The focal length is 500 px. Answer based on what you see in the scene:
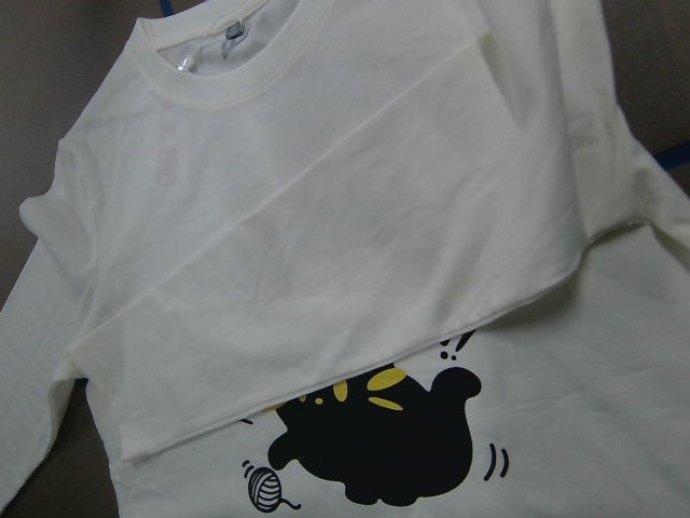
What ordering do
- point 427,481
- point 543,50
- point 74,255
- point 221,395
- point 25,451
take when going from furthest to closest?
point 25,451
point 74,255
point 221,395
point 427,481
point 543,50

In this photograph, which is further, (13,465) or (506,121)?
(13,465)

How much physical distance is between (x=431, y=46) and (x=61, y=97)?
0.352 meters

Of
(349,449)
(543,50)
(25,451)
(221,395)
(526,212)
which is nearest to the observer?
(543,50)

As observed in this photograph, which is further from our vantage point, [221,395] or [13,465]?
[13,465]

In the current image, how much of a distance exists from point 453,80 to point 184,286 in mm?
250

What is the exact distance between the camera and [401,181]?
1.034ft

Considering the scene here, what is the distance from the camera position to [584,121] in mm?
269

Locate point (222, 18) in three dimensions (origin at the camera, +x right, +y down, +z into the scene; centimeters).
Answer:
(-9.3, -18.0, 37.6)

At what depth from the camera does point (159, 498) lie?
16.06 inches

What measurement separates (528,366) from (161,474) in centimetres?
30.6

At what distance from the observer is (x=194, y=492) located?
1.280 ft

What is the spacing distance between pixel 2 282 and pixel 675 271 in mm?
575

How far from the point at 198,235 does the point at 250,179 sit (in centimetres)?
6.3

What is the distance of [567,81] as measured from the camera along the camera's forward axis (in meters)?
0.272

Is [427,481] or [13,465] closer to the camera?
[427,481]

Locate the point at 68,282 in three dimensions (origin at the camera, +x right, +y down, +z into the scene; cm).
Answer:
(-25.4, 2.3, 45.6)

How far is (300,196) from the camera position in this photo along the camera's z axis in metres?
0.348

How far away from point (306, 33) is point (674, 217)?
0.252 metres

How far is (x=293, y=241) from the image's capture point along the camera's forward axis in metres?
0.350

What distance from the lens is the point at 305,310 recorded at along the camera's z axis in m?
0.343

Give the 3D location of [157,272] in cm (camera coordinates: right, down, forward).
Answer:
(-15.3, 1.2, 40.5)

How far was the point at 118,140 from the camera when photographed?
0.425 m
